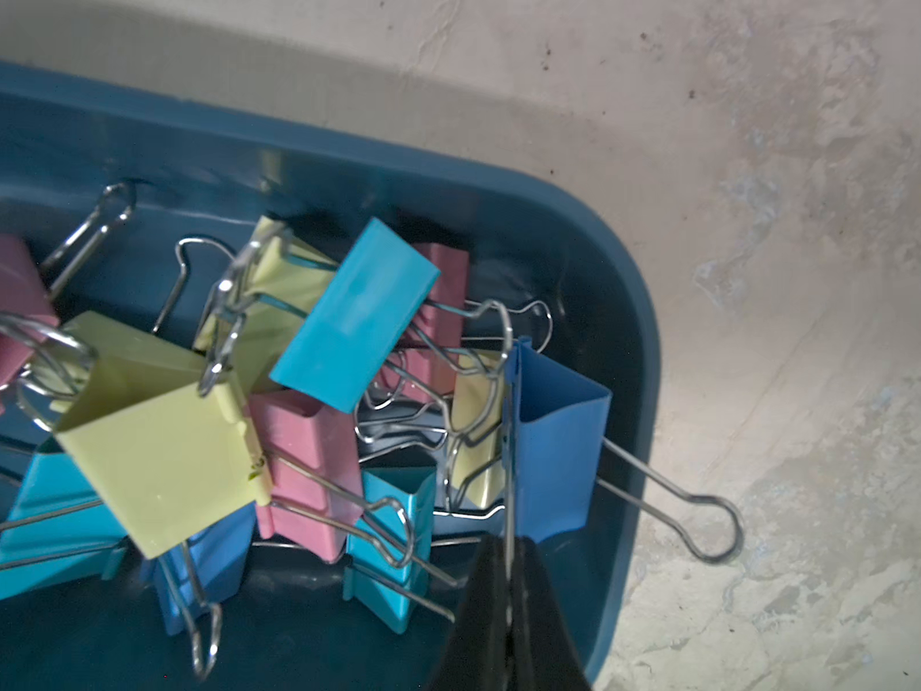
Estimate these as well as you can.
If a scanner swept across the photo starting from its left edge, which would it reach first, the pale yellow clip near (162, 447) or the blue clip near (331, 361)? The pale yellow clip.
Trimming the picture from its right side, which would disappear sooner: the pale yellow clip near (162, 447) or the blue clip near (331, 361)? The blue clip.
